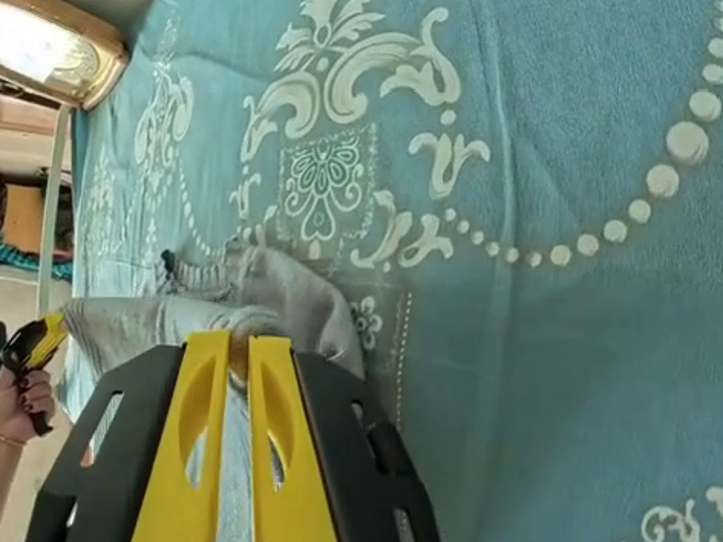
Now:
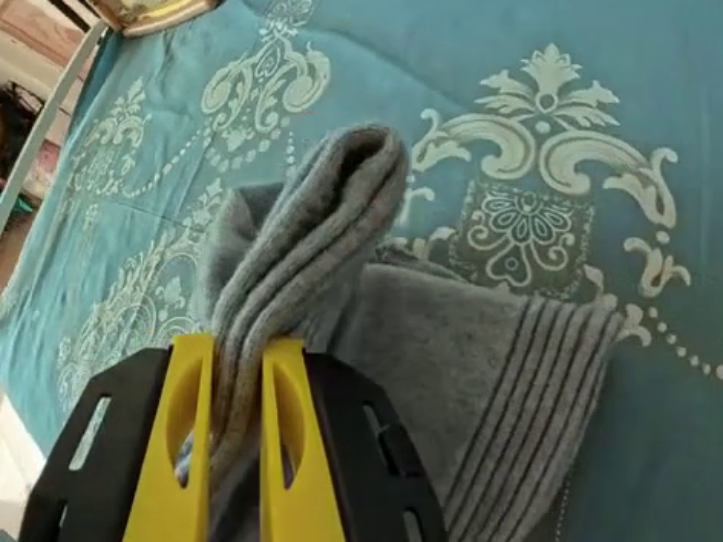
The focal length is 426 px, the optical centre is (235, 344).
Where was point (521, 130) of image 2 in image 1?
[307, 79]
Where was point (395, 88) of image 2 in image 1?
[227, 88]
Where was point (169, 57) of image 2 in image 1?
[114, 118]
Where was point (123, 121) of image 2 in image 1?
[101, 186]
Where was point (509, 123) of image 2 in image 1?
[297, 77]
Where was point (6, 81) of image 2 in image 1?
[36, 168]
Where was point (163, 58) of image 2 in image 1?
[111, 121]
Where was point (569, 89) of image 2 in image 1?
[338, 9]
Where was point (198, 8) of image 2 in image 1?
[118, 68]
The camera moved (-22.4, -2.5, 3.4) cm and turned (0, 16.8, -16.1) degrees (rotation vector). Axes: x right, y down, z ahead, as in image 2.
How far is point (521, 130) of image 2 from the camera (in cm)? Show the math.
Match in image 1: (307, 79)
Lens distortion: too large to triangulate
Depth by eye ≈ 29.7 cm
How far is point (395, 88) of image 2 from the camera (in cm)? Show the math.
Match in image 1: (227, 88)
Lens distortion: too large to triangulate
Depth by eye ≈ 39.0 cm
